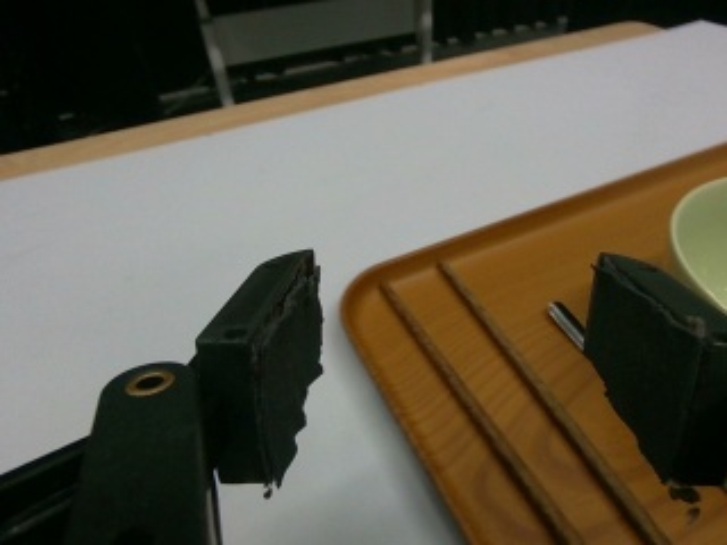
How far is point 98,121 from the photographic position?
1.688 meters

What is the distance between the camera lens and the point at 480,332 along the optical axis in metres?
0.232

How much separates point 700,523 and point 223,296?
9.19 inches

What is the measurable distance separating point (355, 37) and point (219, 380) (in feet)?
6.187

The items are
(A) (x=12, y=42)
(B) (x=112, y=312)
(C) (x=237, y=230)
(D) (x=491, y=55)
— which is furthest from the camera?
(A) (x=12, y=42)

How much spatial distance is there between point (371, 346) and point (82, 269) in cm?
18.2

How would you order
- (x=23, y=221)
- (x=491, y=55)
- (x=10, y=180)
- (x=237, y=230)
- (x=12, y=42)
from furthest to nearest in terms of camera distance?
(x=12, y=42) → (x=491, y=55) → (x=10, y=180) → (x=23, y=221) → (x=237, y=230)

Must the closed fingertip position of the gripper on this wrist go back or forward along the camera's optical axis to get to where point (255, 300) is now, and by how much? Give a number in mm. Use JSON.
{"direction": "back", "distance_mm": 27}

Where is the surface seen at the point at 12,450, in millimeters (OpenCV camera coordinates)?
(-141, 72, 212)

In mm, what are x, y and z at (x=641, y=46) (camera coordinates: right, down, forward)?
(309, -251, 518)

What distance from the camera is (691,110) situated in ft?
1.305

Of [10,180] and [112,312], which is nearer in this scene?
[112,312]

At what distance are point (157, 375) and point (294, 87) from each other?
204.3 cm

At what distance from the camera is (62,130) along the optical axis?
5.726 ft

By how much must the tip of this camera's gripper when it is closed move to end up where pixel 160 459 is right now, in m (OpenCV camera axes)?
(-0.043, 0.019, -0.053)

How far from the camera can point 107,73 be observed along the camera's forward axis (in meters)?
1.521

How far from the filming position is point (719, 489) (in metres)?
0.166

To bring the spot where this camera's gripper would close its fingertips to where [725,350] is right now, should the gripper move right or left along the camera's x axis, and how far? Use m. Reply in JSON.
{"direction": "right", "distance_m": 0.030}

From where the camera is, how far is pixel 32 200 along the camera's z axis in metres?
0.359

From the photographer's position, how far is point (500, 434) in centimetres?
19.1

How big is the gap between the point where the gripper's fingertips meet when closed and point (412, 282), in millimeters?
150

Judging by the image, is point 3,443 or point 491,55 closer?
point 3,443

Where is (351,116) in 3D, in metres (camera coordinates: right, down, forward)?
(-0.010, -0.134, 0.427)

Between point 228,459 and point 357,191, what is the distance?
27.4 centimetres

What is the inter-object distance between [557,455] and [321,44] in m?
1.789

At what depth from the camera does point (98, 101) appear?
5.292 ft

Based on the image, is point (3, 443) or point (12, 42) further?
point (12, 42)
